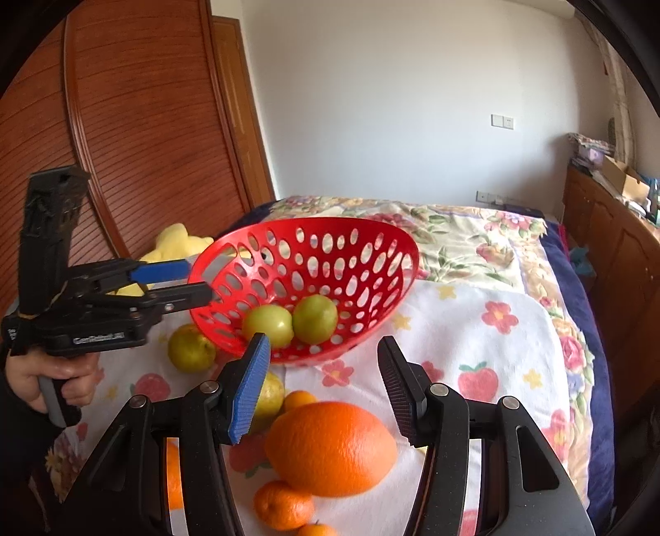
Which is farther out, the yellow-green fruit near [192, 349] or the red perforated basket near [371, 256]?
the red perforated basket

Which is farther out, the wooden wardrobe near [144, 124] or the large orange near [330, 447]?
the wooden wardrobe

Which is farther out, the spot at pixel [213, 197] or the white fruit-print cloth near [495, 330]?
the spot at pixel [213, 197]

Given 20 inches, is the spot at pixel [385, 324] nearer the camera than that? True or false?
true

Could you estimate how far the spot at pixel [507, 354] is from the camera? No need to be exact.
9 inches

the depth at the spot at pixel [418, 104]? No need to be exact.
55 inches

